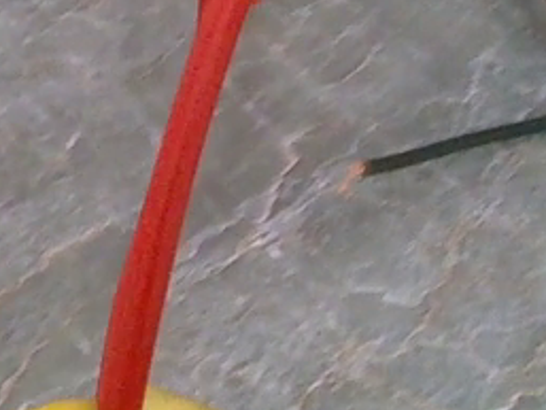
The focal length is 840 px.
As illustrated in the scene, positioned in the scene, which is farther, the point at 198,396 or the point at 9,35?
the point at 9,35

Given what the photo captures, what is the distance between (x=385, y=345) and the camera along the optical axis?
0.552 ft

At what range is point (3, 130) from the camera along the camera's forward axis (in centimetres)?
18.0

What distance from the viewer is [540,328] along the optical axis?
0.564 feet

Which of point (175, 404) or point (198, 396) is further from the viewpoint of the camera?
point (198, 396)

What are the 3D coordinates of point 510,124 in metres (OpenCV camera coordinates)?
(0.049, -0.018, 0.188)

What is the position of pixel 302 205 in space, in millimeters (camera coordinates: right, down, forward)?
(6, 0, 178)

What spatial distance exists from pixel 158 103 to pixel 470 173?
67mm

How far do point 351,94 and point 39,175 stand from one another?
0.232 feet

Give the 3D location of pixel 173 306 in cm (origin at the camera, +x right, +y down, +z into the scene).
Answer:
(-2.0, 2.0, 16.7)

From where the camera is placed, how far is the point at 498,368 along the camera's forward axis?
16.8 centimetres

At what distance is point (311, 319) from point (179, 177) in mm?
104

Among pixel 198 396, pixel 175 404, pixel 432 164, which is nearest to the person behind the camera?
pixel 175 404

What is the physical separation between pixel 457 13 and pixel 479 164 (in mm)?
38

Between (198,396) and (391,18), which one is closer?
(198,396)

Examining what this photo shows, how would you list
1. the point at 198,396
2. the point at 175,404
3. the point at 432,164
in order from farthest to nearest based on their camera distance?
the point at 432,164 → the point at 198,396 → the point at 175,404

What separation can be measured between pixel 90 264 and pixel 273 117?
0.051 meters

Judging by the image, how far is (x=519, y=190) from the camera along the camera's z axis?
183 millimetres

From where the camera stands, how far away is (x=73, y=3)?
194mm

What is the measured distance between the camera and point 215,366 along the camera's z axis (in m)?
0.164

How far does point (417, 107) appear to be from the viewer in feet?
0.620

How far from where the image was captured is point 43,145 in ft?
0.587

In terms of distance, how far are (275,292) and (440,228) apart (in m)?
0.036
